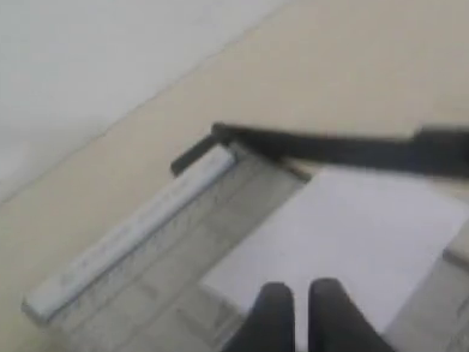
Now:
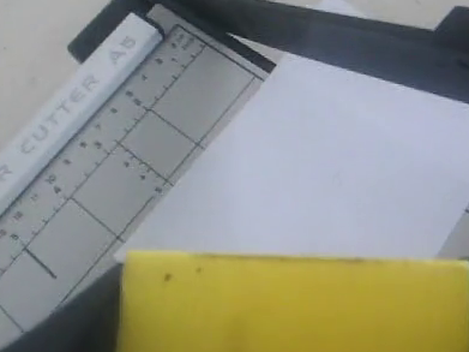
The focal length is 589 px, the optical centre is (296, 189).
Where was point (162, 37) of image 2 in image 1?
[235, 161]
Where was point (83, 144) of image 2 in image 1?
[177, 221]
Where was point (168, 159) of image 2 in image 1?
[235, 230]
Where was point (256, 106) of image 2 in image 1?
[296, 201]
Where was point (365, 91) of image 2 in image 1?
[368, 196]
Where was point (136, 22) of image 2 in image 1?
[219, 151]
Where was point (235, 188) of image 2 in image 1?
[281, 248]
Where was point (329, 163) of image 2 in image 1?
[344, 235]
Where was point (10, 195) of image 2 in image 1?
[127, 248]
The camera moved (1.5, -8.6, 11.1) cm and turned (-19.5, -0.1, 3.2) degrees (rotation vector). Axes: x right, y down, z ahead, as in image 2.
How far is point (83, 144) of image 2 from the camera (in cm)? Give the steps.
In image 1: (177, 221)
Lens distortion: small
Corrected for the turn = (177, 221) rotated by (19.5, 0.1, -3.2) degrees = (170, 23)
Shift in y = 23 - 144 = -121 px
Pixels from centre = 23 - 189 = -166 px
Depth = (focal length * move down - pixels from centre * move ahead) / shift = (589 * (-8.6) - (-166) * 11.1) / (-121) = (-5065.4 - (-1842.6)) / (-121) = -3222.8 / (-121) = 26.6 cm
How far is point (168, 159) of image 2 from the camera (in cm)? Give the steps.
In image 1: (235, 230)
Lens distortion: small
Corrected for the turn = (235, 230) rotated by (19.5, 0.1, -3.2) degrees = (231, 29)
Shift in y = 29 - 159 = -130 px
Pixels from centre = 29 - 189 = -160 px
Depth = (focal length * move down - pixels from centre * move ahead) / shift = (589 * (-8.6) - (-160) * 11.1) / (-130) = (-5065.4 - (-1776)) / (-130) = -3289.4 / (-130) = 25.3 cm
